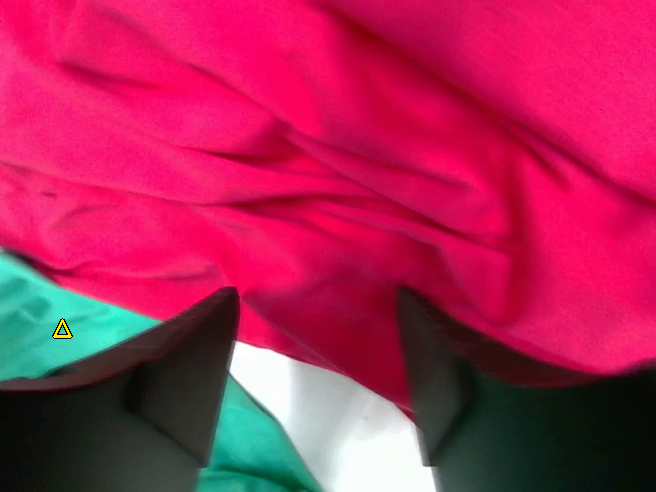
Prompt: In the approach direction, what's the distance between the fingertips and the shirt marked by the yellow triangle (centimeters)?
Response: 3.1 cm

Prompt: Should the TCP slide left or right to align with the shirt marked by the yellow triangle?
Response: left

